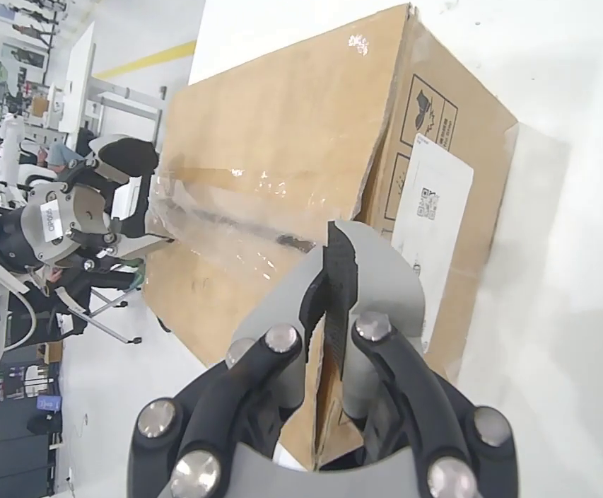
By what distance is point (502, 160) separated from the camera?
0.765 feet

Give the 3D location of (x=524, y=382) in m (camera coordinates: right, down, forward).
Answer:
(0.167, 0.101, 0.236)

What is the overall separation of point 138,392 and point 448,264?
2923mm

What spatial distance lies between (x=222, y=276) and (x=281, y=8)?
1.531 feet

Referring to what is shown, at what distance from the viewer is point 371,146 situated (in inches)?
6.24

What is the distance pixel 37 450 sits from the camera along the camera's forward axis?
14.494 ft

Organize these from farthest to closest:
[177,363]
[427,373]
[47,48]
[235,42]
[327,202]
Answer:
[47,48] → [177,363] → [235,42] → [327,202] → [427,373]

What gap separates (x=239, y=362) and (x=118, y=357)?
340.8 cm

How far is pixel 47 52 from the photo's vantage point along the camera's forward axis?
5504 mm

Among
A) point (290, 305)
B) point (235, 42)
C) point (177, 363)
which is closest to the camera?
point (290, 305)

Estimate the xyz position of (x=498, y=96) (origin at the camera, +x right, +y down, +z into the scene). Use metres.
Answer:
(0.162, -0.127, 0.259)

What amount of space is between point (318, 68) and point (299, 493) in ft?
0.65

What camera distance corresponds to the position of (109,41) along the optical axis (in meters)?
4.19

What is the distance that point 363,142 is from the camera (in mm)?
163

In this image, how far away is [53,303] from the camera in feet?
7.34

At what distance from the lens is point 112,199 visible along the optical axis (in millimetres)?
348

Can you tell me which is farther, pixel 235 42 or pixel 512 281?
pixel 235 42

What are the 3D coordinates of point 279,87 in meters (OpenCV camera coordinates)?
(-0.015, -0.104, 0.217)

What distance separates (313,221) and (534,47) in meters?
0.23

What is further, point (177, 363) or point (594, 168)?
point (177, 363)

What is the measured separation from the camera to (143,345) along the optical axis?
8.529ft

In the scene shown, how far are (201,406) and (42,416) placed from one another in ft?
19.38

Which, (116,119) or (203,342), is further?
(116,119)
